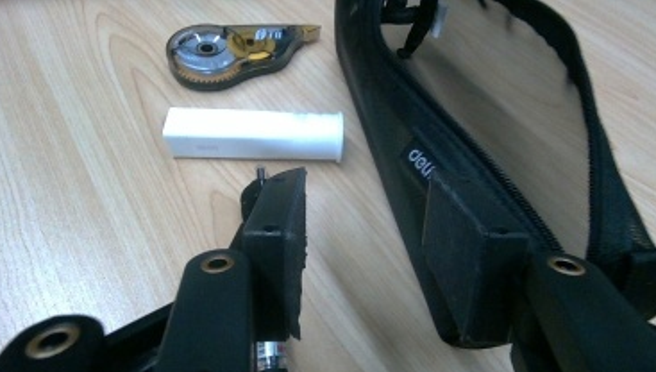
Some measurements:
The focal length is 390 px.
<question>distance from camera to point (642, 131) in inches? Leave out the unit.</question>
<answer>10.0</answer>
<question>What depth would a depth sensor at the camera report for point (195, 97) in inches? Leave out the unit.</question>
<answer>9.1</answer>
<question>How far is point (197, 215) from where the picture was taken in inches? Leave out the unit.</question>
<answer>7.3</answer>
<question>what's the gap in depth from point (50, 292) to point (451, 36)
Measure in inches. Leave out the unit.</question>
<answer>3.6</answer>
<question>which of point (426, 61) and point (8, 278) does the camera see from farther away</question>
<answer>point (426, 61)</answer>
